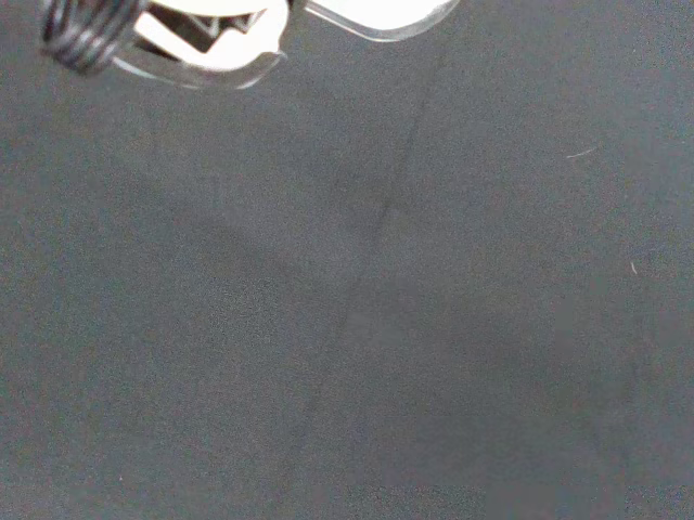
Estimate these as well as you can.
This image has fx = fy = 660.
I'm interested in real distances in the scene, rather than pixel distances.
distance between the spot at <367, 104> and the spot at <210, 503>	0.224 m
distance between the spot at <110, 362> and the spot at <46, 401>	0.028 m
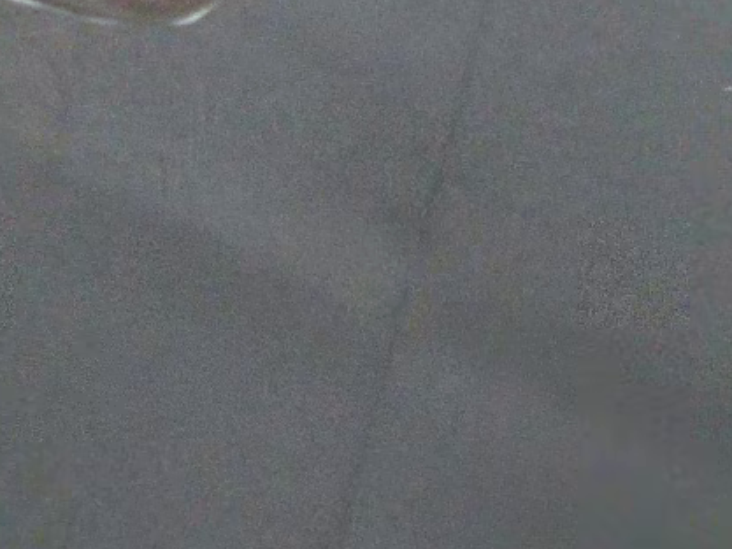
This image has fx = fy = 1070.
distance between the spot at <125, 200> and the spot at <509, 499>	0.160 m
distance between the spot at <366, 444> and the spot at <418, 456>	0.019 m
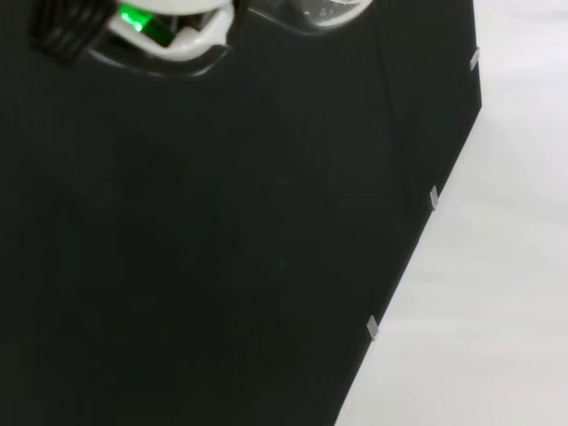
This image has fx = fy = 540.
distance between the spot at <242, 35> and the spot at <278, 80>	0.065 m
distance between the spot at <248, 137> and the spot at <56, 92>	0.189 m
